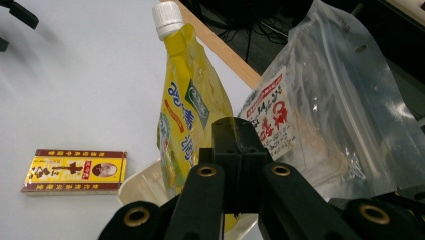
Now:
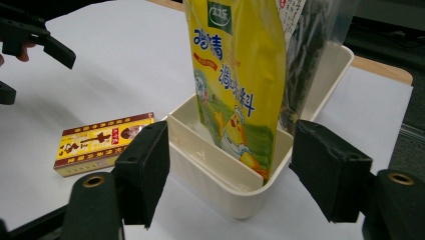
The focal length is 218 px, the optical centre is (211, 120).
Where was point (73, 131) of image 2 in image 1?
[47, 153]
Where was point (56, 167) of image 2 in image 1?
[23, 190]
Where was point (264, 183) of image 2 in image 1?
out of view
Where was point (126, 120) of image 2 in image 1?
[101, 154]
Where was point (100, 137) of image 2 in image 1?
[72, 167]
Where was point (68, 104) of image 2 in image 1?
[46, 109]
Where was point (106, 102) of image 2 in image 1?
[85, 118]
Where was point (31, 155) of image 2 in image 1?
out of view
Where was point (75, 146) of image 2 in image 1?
[46, 171]
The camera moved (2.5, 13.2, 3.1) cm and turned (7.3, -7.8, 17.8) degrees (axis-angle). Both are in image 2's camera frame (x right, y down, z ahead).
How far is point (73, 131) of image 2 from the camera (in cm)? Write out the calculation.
Same point in image 1: (47, 153)
Lens distortion: small
Without the rotation = (47, 153) rotated by (-7.3, 7.8, -17.8) degrees = (104, 220)
Parallax in y = 220 - 131 = 89 px
Pixels from centre = 220 - 120 = 100 px
Depth = (focal length * move down - pixels from centre * move ahead) / parallax = (218 * 13.2 - 100 * 3.1) / 89 = (2877.6 - 310) / 89 = 2567.6 / 89 = 28.8 cm
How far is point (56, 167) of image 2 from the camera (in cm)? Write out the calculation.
Same point in image 1: (23, 190)
Lens distortion: small
Without the rotation = (23, 190) rotated by (-7.3, 7.8, -17.8) degrees = (92, 263)
Parallax in y = 263 - 167 = 96 px
Pixels from centre = 263 - 120 = 143 px
Depth = (focal length * move down - pixels from centre * move ahead) / parallax = (218 * 13.2 - 143 * 3.1) / 96 = (2877.6 - 443.3) / 96 = 2434.3 / 96 = 25.4 cm
